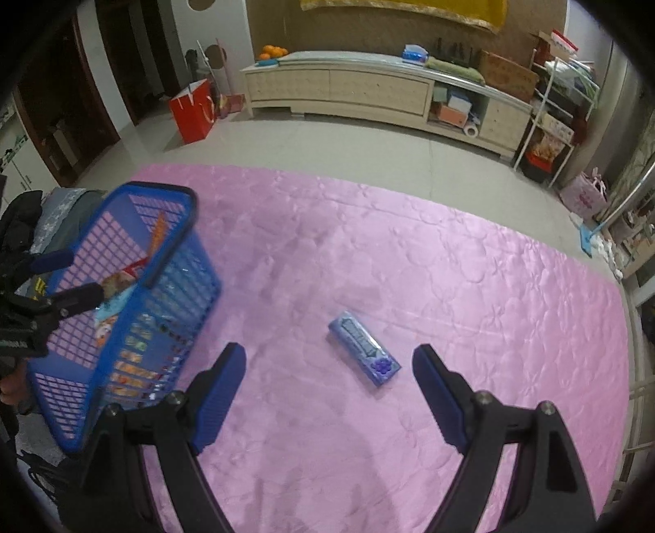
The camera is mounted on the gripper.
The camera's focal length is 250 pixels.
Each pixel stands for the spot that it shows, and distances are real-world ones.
1. What is the Euclidean distance between the spot at pixel (182,240) and the spot at pixel (279,338)? Round it.
14 cm
2. Please compute the straight-line distance between the spot at pixel (252,298) and the spot at pixel (395,109). Round it.
136 cm
3. Relative to the camera, is the spot at pixel (297,265) nearer than the spot at pixel (395,109)? Yes or no?
yes
4. How far is the spot at pixel (297,265) away from the spot at pixel (439,147)? Round it.
129 cm
